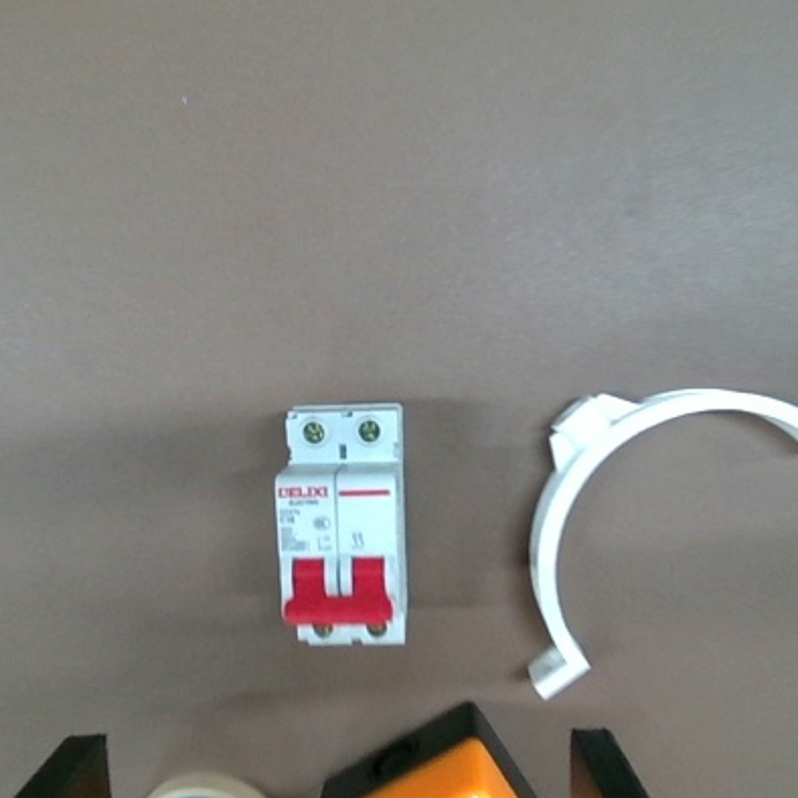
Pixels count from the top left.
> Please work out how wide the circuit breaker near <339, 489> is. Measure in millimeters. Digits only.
37
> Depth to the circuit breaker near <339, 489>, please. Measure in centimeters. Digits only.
23.0
